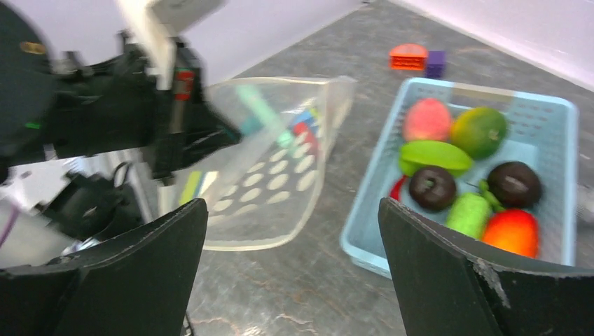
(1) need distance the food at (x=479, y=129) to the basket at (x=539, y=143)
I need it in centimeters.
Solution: 10.1
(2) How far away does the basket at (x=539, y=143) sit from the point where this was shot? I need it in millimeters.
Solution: 421
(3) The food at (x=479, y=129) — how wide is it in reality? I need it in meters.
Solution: 0.065
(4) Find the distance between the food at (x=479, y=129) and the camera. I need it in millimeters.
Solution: 400
